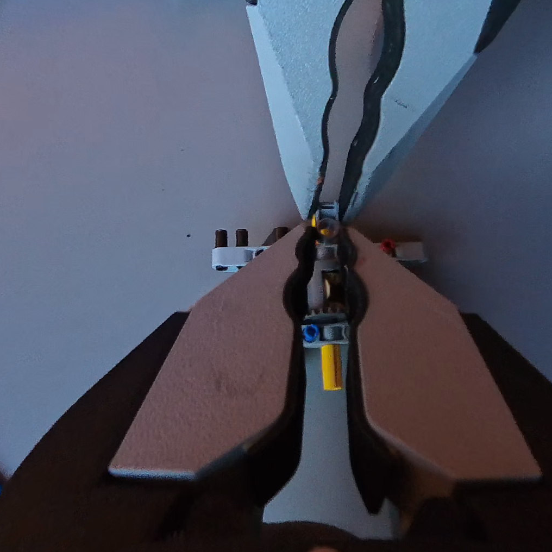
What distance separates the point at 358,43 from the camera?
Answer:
about 22.1cm
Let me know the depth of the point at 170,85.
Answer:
about 23.3cm
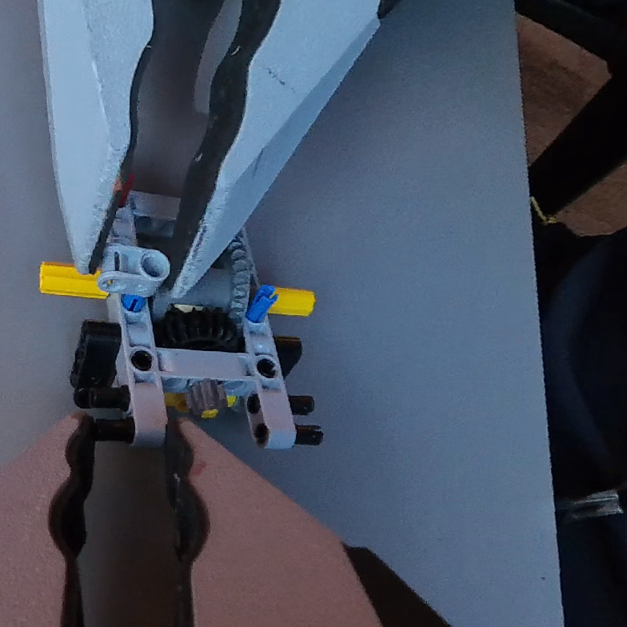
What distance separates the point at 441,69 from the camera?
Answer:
about 29.5cm
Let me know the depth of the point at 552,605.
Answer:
about 21.5cm
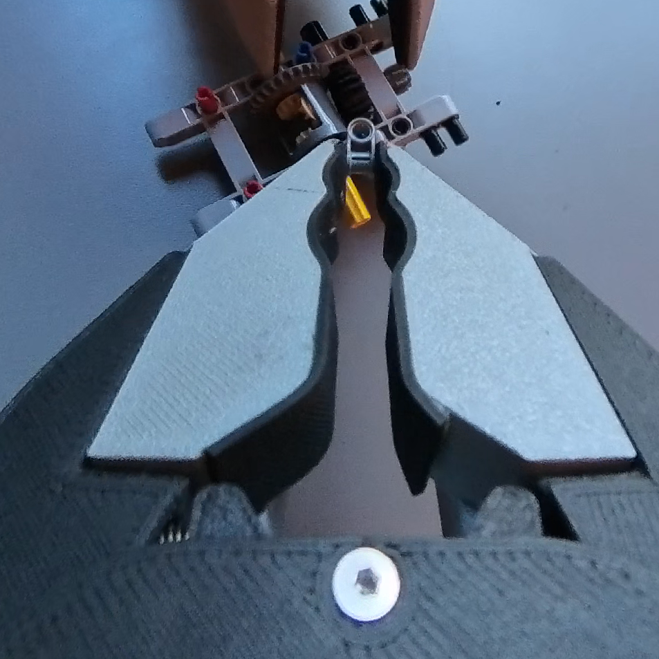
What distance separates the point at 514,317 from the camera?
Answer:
about 8.4cm
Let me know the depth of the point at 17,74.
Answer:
about 16.9cm
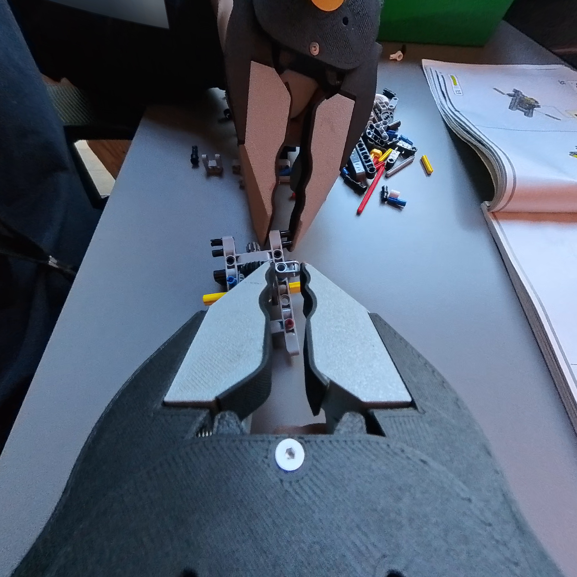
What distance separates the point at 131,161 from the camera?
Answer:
about 24.0cm
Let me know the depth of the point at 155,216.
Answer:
about 21.0cm
